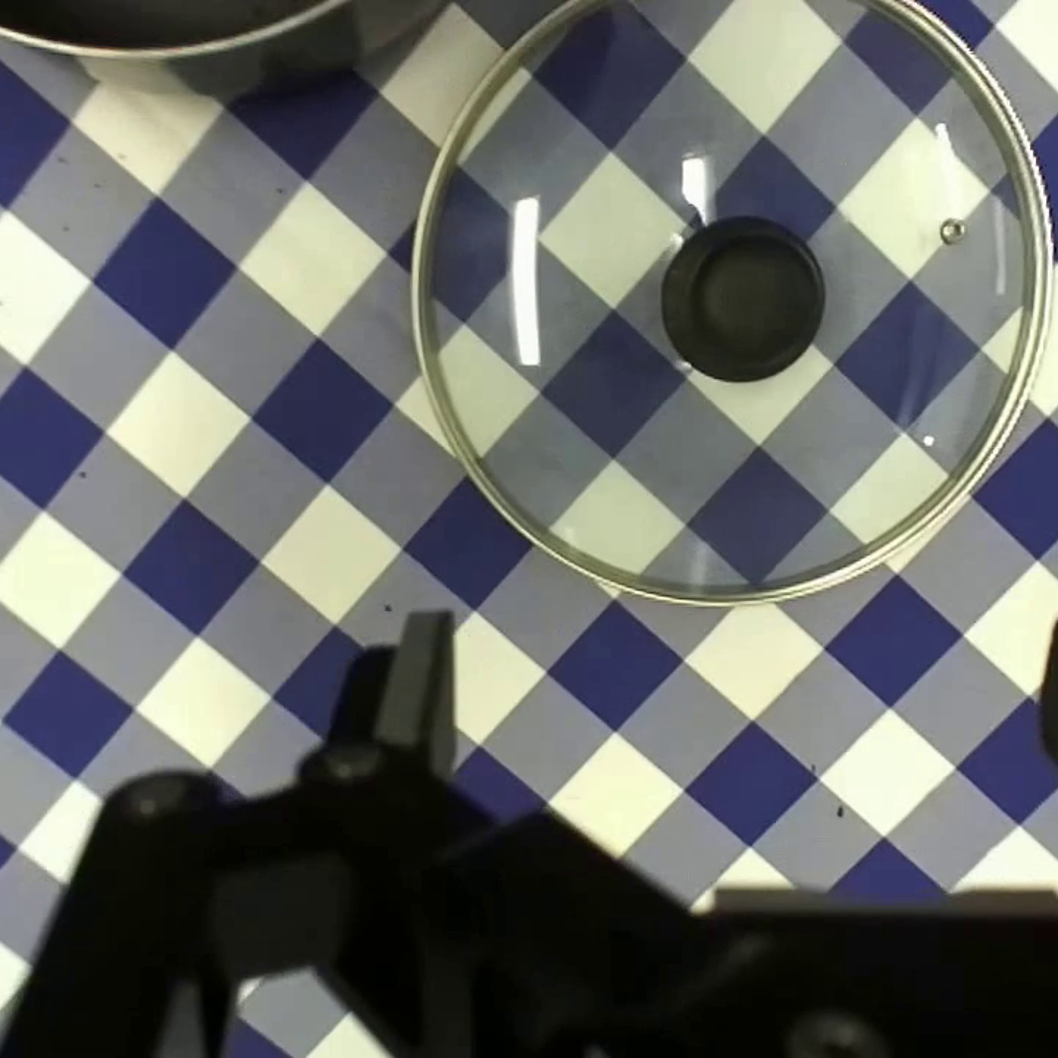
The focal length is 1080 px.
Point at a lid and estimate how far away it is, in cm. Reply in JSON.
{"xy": [733, 262], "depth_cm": 37.5}
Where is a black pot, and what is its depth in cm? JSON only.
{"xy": [243, 46], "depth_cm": 31.1}
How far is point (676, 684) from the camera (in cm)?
45.9
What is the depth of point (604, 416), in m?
0.434
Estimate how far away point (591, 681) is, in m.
0.459
